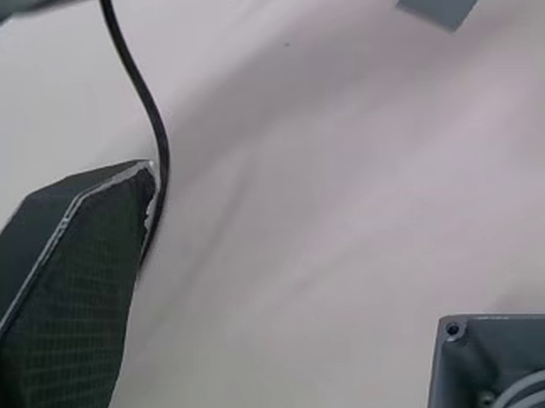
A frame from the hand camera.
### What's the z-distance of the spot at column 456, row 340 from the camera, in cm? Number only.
20.4

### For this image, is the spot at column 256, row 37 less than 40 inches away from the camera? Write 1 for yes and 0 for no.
1

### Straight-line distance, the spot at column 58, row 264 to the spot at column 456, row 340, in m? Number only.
0.160

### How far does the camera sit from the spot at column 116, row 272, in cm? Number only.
8.6

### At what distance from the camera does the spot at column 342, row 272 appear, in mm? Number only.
299

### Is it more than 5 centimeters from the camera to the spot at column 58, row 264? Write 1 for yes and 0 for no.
1

